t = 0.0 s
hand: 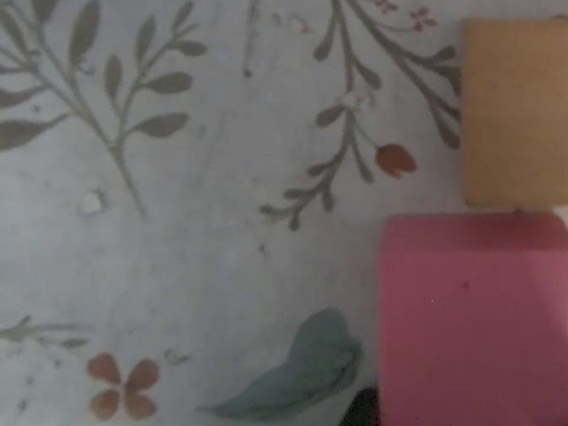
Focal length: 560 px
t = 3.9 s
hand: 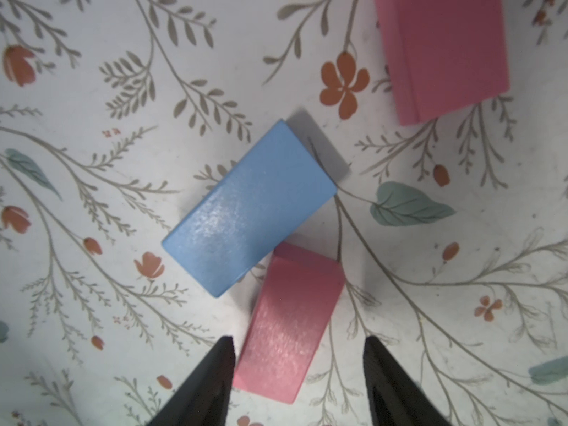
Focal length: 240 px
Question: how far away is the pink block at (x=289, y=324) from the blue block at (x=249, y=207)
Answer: I get 4.5 centimeters.

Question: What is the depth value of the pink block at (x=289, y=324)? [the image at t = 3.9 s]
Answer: Looks like 9.2 centimeters.

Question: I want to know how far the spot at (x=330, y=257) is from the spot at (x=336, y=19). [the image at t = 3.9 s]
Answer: My estimate is 8.2 centimeters.

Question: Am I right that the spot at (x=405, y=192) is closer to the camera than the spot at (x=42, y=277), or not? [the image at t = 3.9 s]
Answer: Yep

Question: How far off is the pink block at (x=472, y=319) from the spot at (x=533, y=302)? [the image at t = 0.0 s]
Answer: 0.9 centimeters

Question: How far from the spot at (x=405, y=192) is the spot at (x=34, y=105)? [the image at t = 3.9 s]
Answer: 14.4 centimeters or so.

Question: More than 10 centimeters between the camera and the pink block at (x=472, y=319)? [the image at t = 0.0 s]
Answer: Nope

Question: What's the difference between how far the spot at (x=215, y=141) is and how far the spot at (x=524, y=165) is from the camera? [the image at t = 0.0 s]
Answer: Just about 2.4 centimeters.

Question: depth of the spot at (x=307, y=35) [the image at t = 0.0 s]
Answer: I'd say 8.7 centimeters.

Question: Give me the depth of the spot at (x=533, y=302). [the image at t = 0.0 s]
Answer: Approximately 7.6 centimeters.

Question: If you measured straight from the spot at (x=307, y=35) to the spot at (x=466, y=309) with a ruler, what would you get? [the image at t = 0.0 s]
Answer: Approximately 4.5 centimeters.

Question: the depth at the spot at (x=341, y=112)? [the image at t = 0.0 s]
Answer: Its depth is about 9.0 centimeters.

